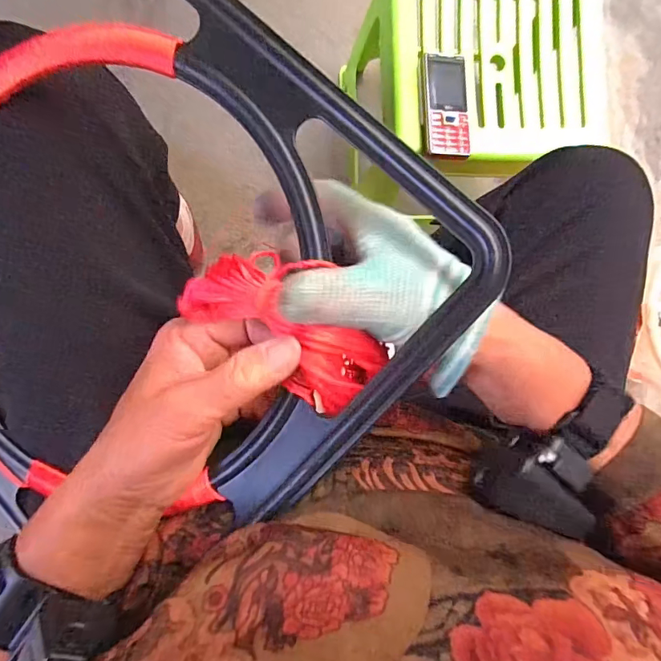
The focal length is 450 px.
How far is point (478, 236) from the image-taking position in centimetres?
20.7

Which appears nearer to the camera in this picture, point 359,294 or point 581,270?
point 359,294

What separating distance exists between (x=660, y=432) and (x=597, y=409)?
0.043m

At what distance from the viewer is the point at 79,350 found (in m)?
0.317

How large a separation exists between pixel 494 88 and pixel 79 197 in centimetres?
50.5

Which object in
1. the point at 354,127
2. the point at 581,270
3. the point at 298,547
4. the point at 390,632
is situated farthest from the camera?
the point at 581,270

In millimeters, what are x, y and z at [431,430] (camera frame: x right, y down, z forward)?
(68, 67, 300)

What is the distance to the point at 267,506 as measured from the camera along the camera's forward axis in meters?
0.243

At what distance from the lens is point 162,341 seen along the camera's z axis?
23.8cm

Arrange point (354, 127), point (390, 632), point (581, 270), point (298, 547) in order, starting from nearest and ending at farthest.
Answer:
1. point (390, 632)
2. point (298, 547)
3. point (354, 127)
4. point (581, 270)

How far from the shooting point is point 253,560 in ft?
0.634

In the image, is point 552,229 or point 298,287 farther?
point 552,229

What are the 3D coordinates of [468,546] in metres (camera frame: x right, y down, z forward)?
(0.062, 0.098, 0.203)

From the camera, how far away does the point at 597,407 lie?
0.238 meters

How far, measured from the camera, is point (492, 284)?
207 mm

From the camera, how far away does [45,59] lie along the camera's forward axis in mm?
246

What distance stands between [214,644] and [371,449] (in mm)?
127

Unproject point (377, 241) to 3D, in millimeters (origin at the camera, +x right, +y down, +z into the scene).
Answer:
(24, -45, 229)

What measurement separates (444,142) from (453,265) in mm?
353

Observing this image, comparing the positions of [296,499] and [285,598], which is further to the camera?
[296,499]

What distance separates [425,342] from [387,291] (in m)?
0.032

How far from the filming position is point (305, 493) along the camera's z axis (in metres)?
0.240

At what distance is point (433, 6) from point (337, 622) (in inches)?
25.57
